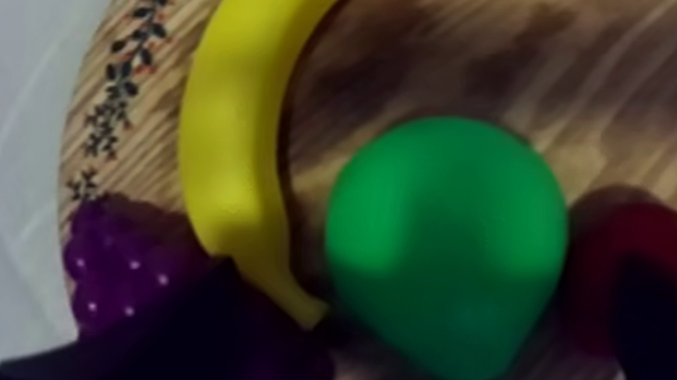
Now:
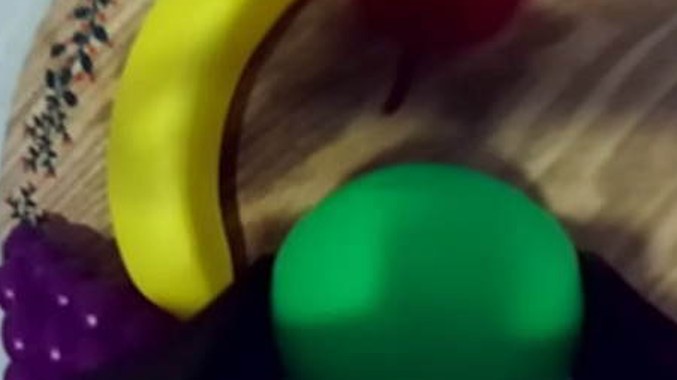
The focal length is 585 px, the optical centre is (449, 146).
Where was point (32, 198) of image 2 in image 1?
[93, 180]
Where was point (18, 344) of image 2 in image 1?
[92, 306]
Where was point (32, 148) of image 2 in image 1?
[93, 135]
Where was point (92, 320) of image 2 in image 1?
[163, 279]
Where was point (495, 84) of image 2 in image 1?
[511, 66]
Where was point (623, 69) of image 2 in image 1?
[619, 51]
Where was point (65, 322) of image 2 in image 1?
[137, 283]
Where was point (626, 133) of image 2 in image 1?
[624, 103]
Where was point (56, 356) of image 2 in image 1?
[130, 312]
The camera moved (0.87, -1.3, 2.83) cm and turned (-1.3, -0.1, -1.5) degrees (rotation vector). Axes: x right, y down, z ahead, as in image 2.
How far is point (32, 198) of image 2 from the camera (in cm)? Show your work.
Same point in image 1: (93, 180)
Lens distortion: too large to triangulate
Estimated depth ≈ 16.3 cm
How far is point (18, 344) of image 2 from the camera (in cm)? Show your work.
Same point in image 1: (92, 306)
Lens distortion: too large to triangulate
Estimated depth ≈ 12.0 cm
